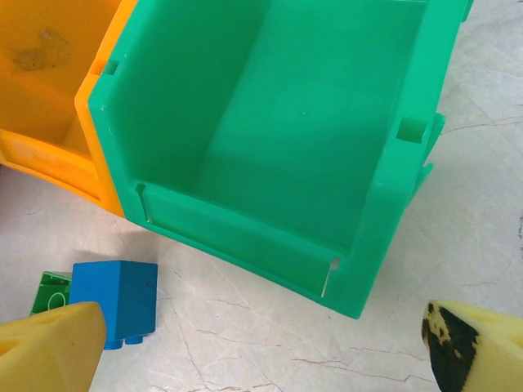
EE-frame vertical error the orange bin at (41,156)	up: 1.2 centimeters
end effector tip to the blue brick at (119,298) distance	9.8 centimeters
approach-axis distance from the jaw tips to the orange bin at (41,156)	10.7 centimeters
left or right from the gripper to the orange bin at (41,156)	left
